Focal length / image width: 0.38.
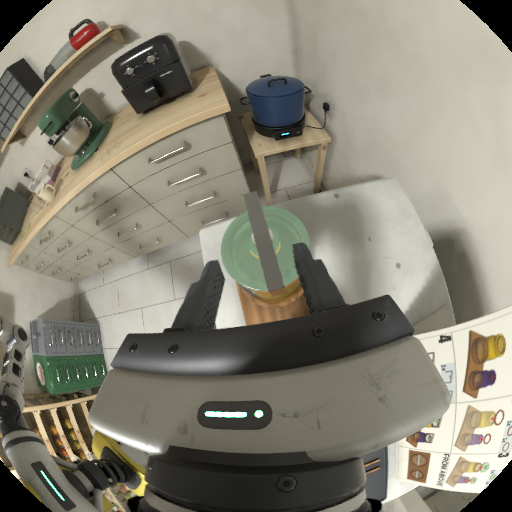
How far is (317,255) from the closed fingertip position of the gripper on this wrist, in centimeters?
24.5

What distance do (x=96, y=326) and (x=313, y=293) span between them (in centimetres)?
199.6

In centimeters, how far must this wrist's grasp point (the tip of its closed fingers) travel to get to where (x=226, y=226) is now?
28.1

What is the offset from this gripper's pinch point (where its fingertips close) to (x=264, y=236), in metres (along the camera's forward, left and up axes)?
(0.040, -0.007, 0.024)

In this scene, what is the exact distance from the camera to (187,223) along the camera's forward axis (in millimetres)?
1156

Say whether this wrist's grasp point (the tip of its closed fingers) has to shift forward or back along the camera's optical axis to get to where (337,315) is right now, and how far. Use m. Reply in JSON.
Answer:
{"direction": "back", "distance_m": 0.093}

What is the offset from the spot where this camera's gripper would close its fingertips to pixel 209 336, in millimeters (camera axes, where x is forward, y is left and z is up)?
(-89, 17, -23)

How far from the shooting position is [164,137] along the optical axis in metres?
0.574

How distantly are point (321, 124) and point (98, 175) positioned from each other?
3.811ft

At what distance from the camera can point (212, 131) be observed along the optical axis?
619mm

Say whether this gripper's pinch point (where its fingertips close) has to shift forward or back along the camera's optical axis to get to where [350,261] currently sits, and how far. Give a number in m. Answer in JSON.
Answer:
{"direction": "forward", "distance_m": 0.200}

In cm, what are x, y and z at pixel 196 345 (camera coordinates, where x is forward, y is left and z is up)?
(6.1, 2.1, -3.1)

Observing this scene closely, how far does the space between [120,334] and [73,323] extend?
0.441m

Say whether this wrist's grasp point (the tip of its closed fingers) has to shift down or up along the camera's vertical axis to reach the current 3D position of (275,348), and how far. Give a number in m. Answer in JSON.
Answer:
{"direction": "down", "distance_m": 0.022}

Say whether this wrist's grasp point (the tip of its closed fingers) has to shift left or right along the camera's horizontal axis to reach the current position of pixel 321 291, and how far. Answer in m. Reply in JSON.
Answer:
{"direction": "right", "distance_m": 0.030}

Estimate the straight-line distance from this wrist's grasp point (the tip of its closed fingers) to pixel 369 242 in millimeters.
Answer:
310

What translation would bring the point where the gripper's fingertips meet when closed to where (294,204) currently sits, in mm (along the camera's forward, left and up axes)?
(255, -82, 116)

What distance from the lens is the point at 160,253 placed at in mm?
1422

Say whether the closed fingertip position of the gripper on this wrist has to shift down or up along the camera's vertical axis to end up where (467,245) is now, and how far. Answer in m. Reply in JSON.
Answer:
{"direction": "up", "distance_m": 0.032}

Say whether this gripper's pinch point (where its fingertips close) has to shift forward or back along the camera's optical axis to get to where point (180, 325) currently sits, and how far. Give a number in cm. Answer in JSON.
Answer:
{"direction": "back", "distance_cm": 6.3}
